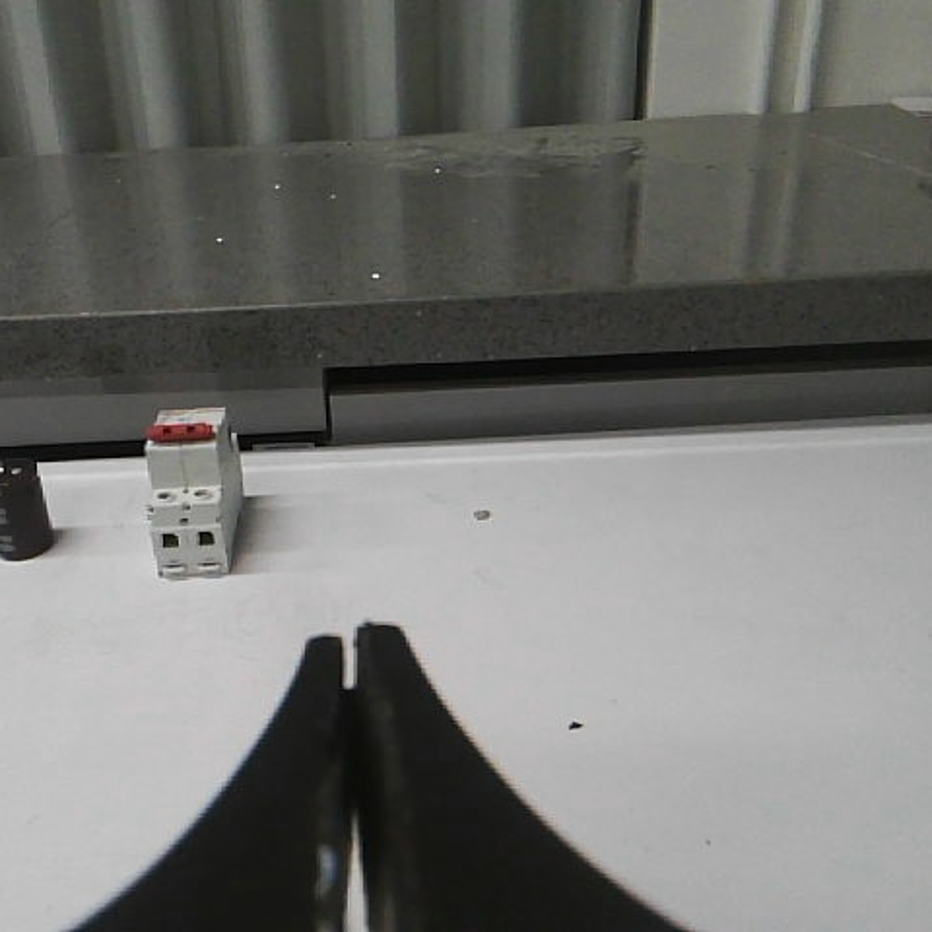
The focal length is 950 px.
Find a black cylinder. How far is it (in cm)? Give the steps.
Position in the image: (10, 486)
Opposite edges: (3, 462), (27, 558)
Span in pixels = sqrt((27 - 3)^2 + (558 - 462)^2) = 99 px
Physical span ≈ 5.1 cm
Distance from the camera = focal length * physical span / span in pixels = 950 * 5.1 / 99 = 48.9 cm
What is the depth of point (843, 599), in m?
0.427
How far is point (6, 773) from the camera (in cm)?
36.2
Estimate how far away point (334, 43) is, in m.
1.046
